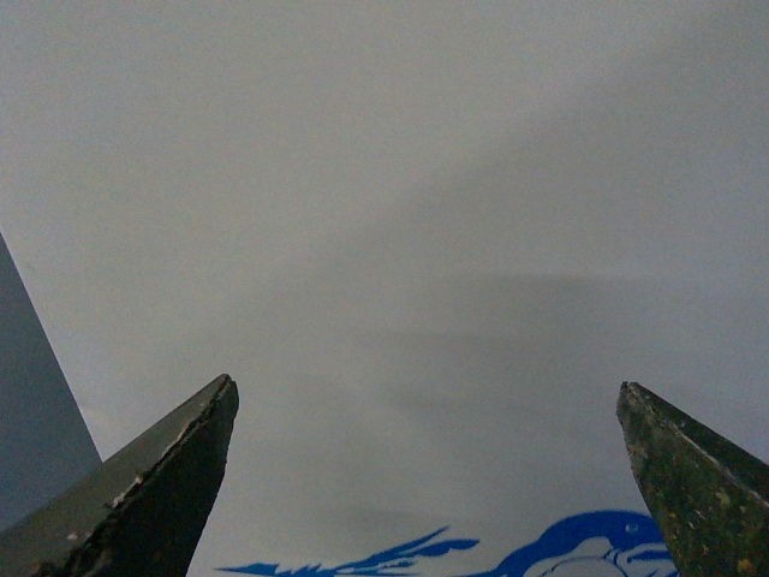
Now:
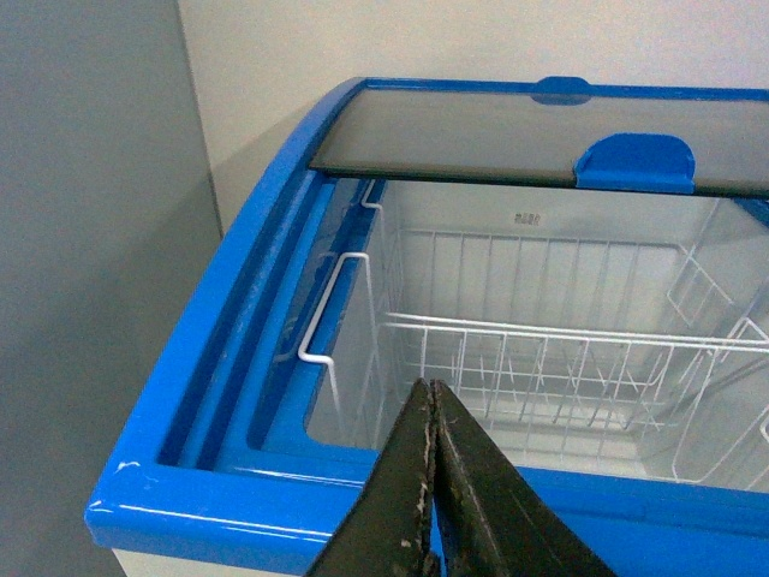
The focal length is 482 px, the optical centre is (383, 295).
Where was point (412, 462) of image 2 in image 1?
on the gripper
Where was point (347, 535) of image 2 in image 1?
on the gripper
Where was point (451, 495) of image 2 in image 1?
on the gripper
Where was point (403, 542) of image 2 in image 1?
on the gripper
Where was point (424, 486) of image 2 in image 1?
on the gripper
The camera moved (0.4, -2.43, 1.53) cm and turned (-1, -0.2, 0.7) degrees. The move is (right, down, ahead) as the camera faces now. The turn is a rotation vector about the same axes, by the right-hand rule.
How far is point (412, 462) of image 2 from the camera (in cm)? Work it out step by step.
Match in image 1: it moves with the camera, so can't triangulate
Estimated depth ≈ 7.3 cm
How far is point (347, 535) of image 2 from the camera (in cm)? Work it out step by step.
Match in image 1: it moves with the camera, so can't triangulate
Estimated depth ≈ 6.1 cm
